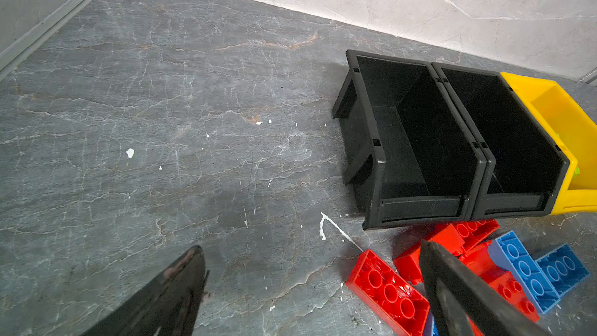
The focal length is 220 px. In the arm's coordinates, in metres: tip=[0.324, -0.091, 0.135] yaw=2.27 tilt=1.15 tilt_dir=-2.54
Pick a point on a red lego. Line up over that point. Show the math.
Red lego: pixel (383, 290)
Going straight down, the gripper lands at: (282, 295)
Error right in the image ≈ 0.083 m
Error up in the image ≈ 0.003 m
Image right, in the arm's axes = (cos(yaw), sin(yaw)) = (cos(2.27), sin(2.27)) = (-0.644, 0.765)
Image up, in the arm's axes = (-sin(yaw), cos(yaw)) = (-0.765, -0.644)
Move = error right × image right + error up × image up = 0.083 × (-0.644, 0.765) + 0.003 × (-0.765, -0.644) = (-0.056, 0.062) m
New position = tip + move = (0.324, -0.091) + (-0.056, 0.062) = (0.268, -0.029) m
Length of the move = √((-0.056)² + 0.062²) = 0.084 m
Lined up to begin with (within 0.02 m)? 0.084 ≥ 0.02, so no
